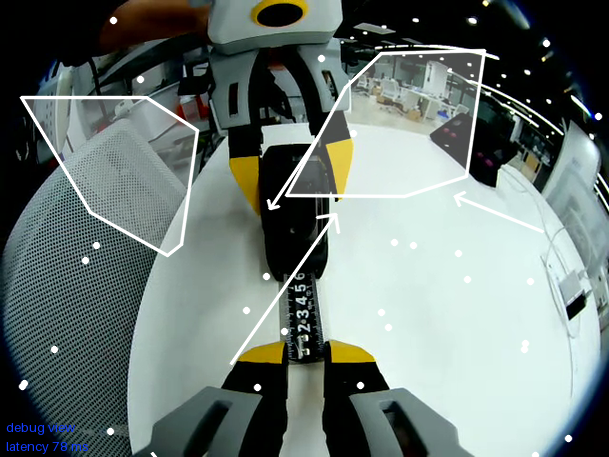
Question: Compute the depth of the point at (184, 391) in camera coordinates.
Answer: roughly 9.2 cm

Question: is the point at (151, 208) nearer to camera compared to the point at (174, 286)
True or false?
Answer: false

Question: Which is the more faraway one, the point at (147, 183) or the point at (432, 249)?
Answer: the point at (147, 183)

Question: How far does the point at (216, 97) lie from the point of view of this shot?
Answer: roughly 10.7 cm

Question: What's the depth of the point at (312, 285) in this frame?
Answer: roughly 14.7 cm

